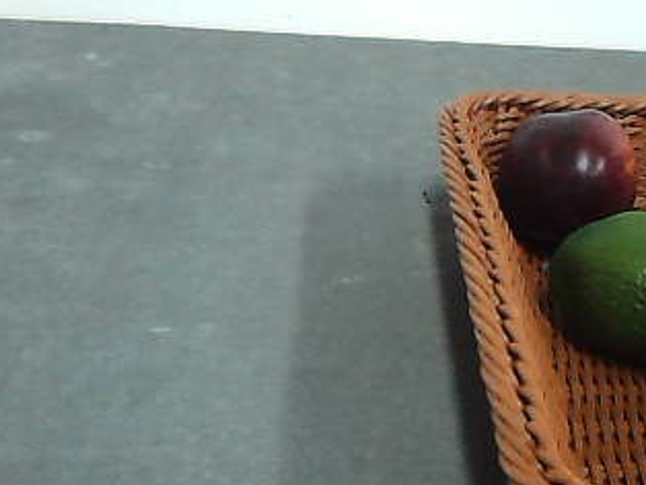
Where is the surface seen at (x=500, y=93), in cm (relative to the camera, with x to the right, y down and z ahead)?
(8.4, -7.1, 44.3)

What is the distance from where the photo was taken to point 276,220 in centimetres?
46.4

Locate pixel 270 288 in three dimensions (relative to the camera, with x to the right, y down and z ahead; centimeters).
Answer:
(-2.2, 2.0, 40.7)

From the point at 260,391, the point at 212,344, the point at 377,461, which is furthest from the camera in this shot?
the point at 212,344

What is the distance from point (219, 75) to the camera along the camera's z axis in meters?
0.64

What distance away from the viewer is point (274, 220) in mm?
464

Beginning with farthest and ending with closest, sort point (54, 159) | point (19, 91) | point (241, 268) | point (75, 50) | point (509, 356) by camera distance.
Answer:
point (75, 50) → point (19, 91) → point (54, 159) → point (241, 268) → point (509, 356)

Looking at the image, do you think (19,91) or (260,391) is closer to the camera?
(260,391)

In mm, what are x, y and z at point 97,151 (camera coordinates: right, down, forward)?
(-118, -48, 530)

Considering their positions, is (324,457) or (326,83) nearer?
(324,457)

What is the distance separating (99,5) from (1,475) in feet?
1.58

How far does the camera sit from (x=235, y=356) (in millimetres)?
364

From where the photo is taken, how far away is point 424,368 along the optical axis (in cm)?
35.5

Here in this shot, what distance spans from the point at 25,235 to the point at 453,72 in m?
0.33

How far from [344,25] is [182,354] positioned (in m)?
0.42

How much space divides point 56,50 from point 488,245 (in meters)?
0.45

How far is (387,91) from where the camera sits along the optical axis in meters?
0.63

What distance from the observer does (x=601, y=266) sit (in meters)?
0.32

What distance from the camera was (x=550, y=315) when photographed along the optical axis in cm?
36.5

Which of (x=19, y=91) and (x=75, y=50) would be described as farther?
(x=75, y=50)

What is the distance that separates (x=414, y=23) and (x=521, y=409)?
1.750ft

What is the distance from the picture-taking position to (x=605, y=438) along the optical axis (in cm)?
30.7

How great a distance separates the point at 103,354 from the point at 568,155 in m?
0.20
